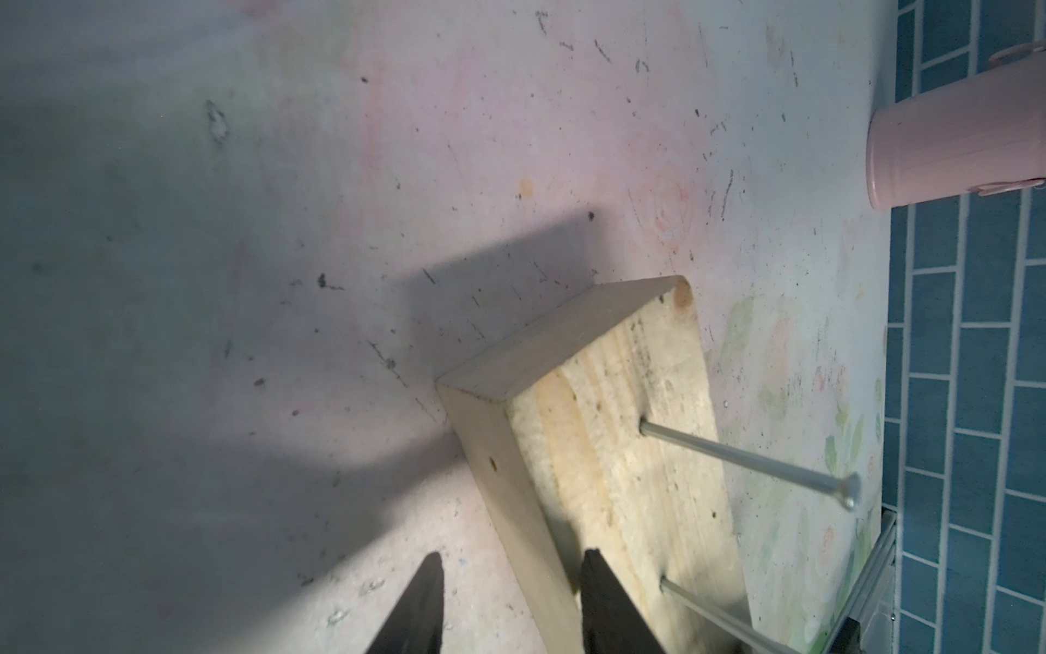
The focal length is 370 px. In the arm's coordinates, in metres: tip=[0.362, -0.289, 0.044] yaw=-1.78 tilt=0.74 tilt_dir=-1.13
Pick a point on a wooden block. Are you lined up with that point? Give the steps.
Wooden block: pixel (546, 403)
Going straight down, the gripper lands at: (460, 514)
Offset right in the picture ≈ 0.002 m
Offset up in the picture ≈ 0.039 m
Picture right, in the arm's axes = (cos(yaw), sin(yaw)) = (cos(-1.78), sin(-1.78)) = (-0.208, -0.978)
Picture up, in the arm's axes = (-sin(yaw), cos(yaw)) = (0.978, -0.208)
Move = offset right · picture right + offset up · picture up = 0.002 · (-0.208, -0.978) + 0.039 · (0.978, -0.208) = (0.038, -0.010) m
Target = tip + move = (0.362, -0.289) + (0.038, -0.010) = (0.400, -0.299) m
Distance to move = √(0.038² + (-0.010)²) = 0.039 m
Lined up (within 0.02 m)? 0.039 ≥ 0.02, so no
